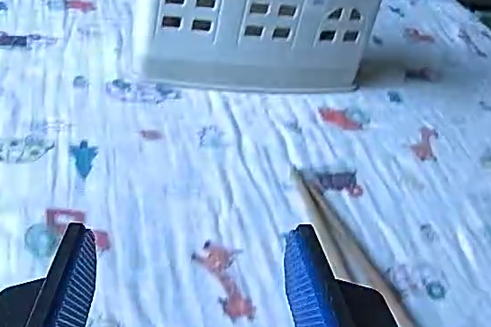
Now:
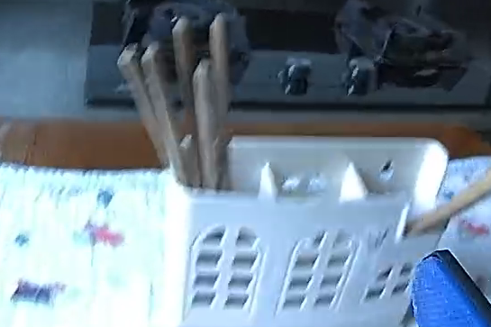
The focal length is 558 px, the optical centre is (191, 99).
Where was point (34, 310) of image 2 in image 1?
[11, 52]
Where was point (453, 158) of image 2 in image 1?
out of view
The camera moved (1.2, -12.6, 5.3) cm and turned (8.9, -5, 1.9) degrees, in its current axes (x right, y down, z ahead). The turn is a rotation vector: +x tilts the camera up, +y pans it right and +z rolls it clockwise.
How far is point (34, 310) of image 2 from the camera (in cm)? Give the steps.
In image 1: (11, 52)
Lens distortion: too large to triangulate
Estimated depth ≈ 38.9 cm
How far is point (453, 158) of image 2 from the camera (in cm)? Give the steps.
In image 1: out of view, so can't triangulate
Estimated depth ≈ 65.0 cm
